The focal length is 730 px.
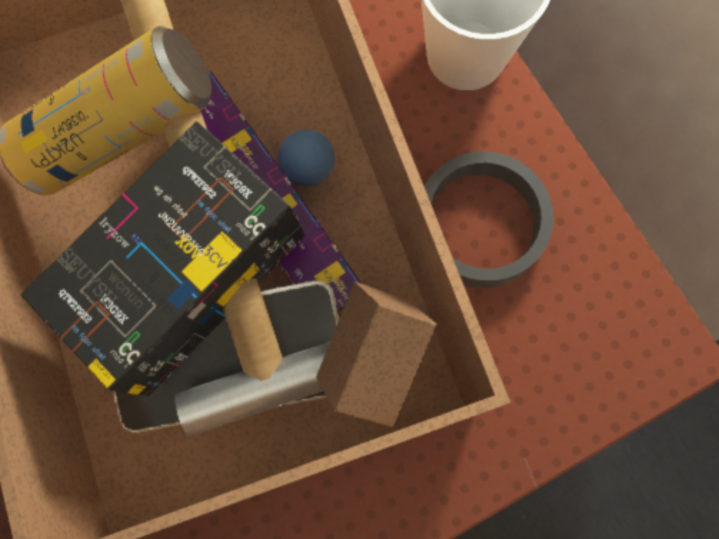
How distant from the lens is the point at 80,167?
454mm

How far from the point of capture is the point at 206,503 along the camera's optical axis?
367 millimetres

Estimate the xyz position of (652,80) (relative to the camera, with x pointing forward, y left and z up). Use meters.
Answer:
(0.680, -0.269, 0.173)

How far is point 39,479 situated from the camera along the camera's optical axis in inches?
15.77

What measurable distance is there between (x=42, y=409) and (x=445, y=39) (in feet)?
1.126

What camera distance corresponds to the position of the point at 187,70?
0.430 m

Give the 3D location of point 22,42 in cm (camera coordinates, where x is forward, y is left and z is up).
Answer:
(55.4, 25.8, 17.4)

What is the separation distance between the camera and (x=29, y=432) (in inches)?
16.08

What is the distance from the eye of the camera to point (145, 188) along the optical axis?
0.408m

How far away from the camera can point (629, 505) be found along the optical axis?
1.386 metres

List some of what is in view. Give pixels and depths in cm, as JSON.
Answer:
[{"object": "can", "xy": [105, 112], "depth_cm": 42.6}]

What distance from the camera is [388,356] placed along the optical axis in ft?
1.252

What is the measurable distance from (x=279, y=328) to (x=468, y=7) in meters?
0.281
